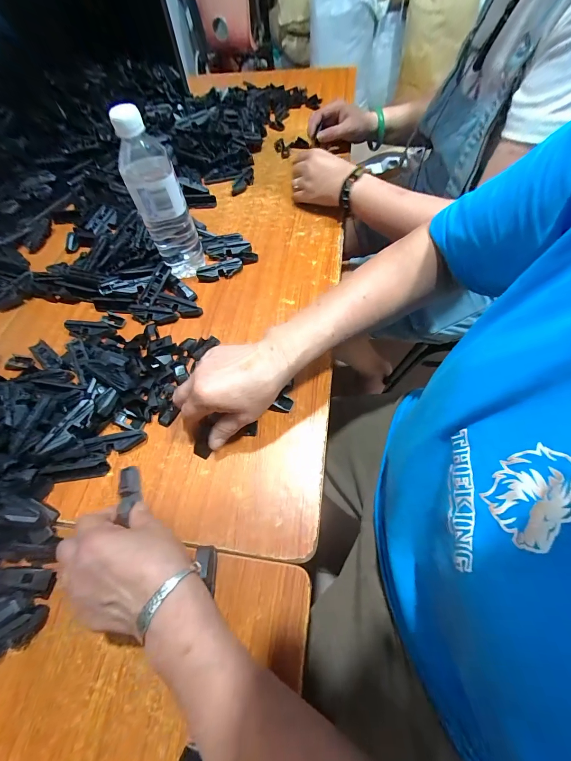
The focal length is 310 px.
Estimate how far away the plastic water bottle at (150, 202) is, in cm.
42.2
